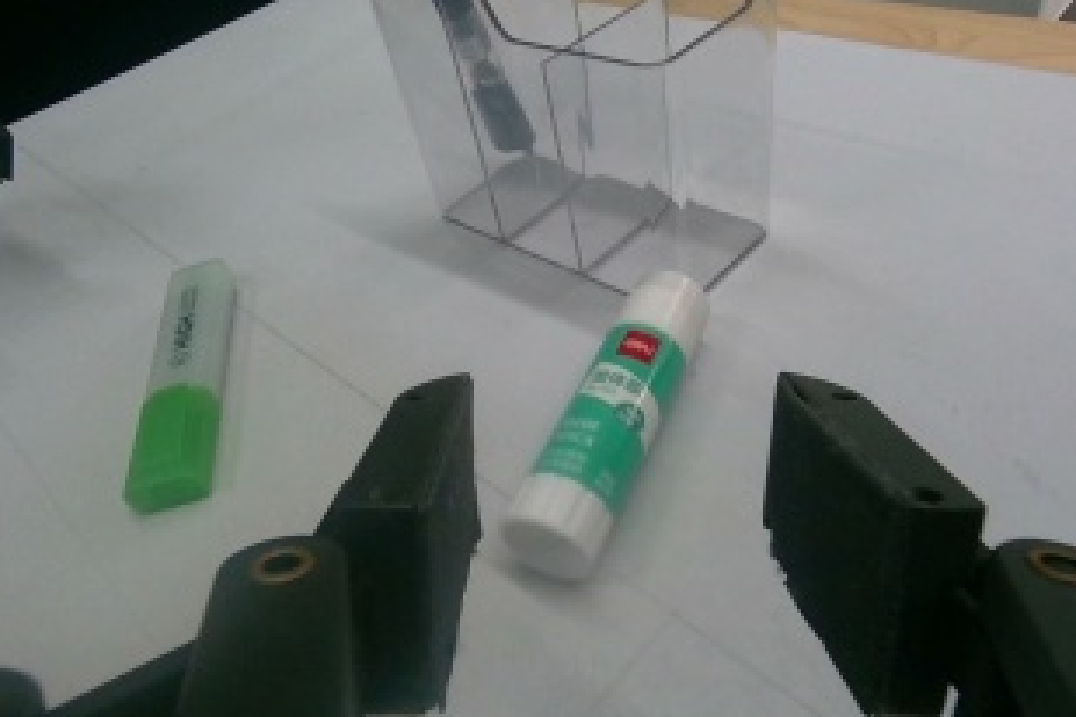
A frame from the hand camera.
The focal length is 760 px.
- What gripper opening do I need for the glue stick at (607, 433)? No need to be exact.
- About 25 mm
